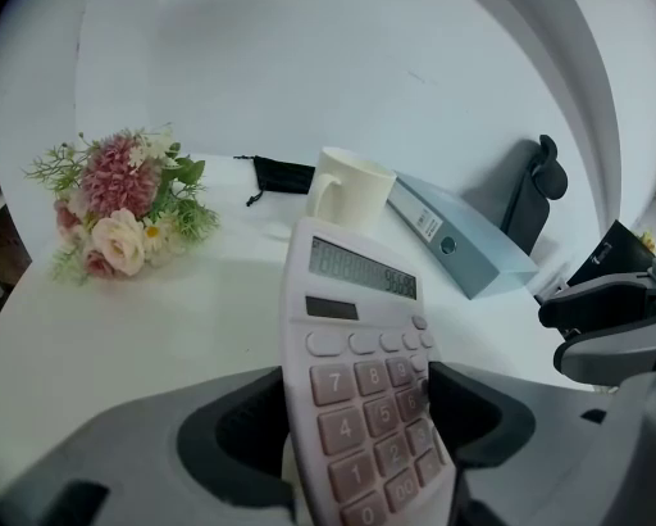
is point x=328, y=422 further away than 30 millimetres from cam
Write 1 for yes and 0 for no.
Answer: 1
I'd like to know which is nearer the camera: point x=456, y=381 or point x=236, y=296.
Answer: point x=456, y=381
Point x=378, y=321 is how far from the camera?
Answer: roughly 90 millimetres
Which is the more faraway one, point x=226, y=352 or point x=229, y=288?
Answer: point x=229, y=288
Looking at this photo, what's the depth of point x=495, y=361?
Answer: roughly 146 millimetres
